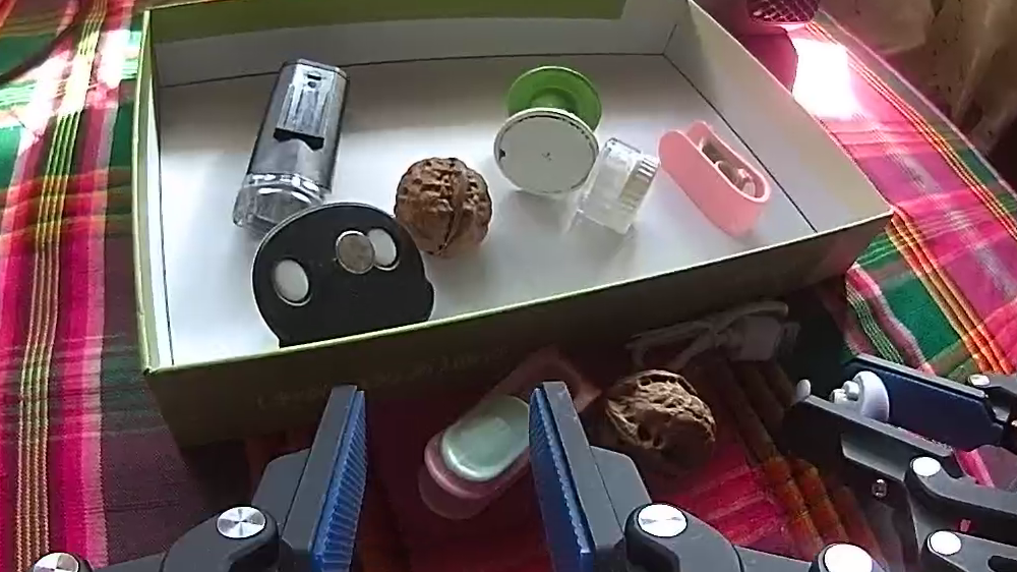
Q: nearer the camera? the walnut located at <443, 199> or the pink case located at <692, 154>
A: The walnut.
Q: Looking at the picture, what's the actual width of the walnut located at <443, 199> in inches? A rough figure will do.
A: 1in.
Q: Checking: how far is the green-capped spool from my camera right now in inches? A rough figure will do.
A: 8in.
